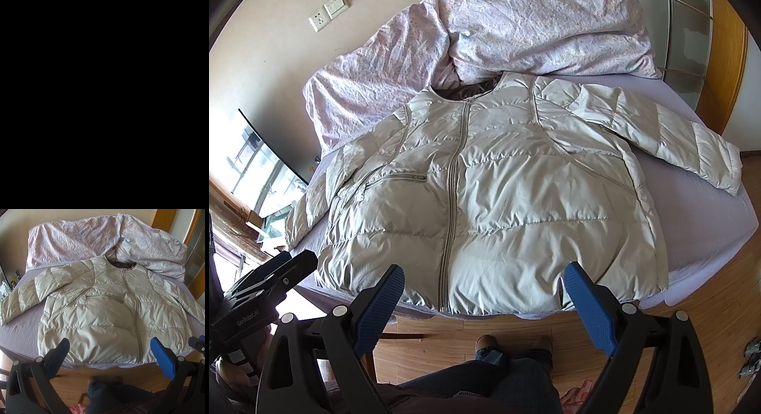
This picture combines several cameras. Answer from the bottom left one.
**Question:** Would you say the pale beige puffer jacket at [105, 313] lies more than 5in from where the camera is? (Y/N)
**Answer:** Y

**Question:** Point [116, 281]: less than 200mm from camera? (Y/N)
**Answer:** N

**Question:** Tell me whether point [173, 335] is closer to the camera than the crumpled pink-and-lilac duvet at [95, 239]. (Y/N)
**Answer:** Y

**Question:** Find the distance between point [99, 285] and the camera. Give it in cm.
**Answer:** 35.7cm

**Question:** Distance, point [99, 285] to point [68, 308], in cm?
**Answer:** 15.6cm

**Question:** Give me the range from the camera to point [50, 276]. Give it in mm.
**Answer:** 356mm

